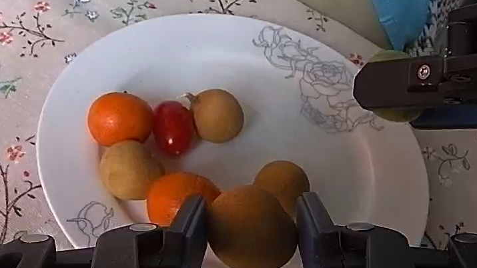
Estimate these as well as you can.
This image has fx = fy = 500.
### If someone wrongly assumed the red cherry tomato seen at [174, 127] and the round brown fruit seen at [253, 229] were equally far from the camera, would they underestimate or overestimate how big the red cherry tomato seen at [174, 127] is compared with the round brown fruit seen at [253, 229]?
underestimate

### If the arm drove the camera straight at either of the round brown fruit seen at [253, 229] or the red cherry tomato seen at [174, 127] at the same speed, which would leave less time to stop before impact?
the round brown fruit

### If sunlight bounced off a mirror at the red cherry tomato seen at [174, 127] and landed on the round brown fruit seen at [253, 229], which way in the frame would the reflected light travel, left or right?
right

### As the camera sees it, on which side, right or left, is the red cherry tomato seen at [174, 127] free to be touched without a sideways swipe also catching the round brown fruit seen at [253, 229]?
left

